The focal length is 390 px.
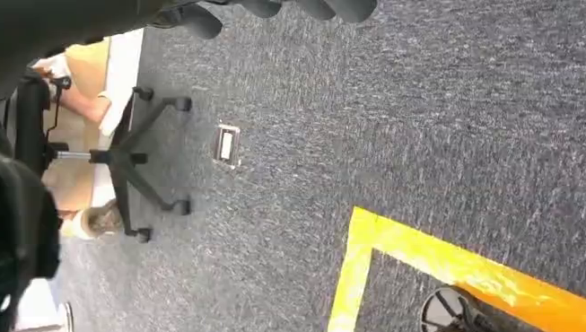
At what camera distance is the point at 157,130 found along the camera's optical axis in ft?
3.533

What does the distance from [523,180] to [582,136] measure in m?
0.069

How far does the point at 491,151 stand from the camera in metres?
0.456

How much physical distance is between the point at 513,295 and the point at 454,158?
0.551 feet

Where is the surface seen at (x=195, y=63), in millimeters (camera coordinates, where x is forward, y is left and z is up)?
(934, 240, 251)

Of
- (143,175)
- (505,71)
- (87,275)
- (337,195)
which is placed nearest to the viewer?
(505,71)

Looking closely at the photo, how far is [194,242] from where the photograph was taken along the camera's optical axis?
929mm

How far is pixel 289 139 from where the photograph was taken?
27.41 inches

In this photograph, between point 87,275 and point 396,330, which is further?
point 87,275

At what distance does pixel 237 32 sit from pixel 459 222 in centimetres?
57.8

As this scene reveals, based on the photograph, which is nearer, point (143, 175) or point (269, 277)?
point (269, 277)

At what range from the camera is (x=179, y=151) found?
98.6 centimetres

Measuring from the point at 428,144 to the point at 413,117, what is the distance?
0.138 ft

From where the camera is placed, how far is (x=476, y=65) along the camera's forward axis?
468 millimetres

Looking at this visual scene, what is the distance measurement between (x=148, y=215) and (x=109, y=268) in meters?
0.432

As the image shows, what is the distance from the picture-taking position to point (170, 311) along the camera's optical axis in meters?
1.019

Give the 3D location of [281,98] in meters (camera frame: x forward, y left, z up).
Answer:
(0.710, 0.022, 0.124)

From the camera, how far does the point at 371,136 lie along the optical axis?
0.572 metres

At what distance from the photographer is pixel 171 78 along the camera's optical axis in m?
1.022

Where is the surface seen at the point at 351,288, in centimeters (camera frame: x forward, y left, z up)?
(59.4, -8.8, -18.7)

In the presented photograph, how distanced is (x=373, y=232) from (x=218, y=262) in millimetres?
420

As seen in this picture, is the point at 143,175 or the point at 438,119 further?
the point at 143,175

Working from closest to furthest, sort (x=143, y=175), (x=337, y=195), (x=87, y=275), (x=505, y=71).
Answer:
(x=505, y=71) < (x=337, y=195) < (x=143, y=175) < (x=87, y=275)
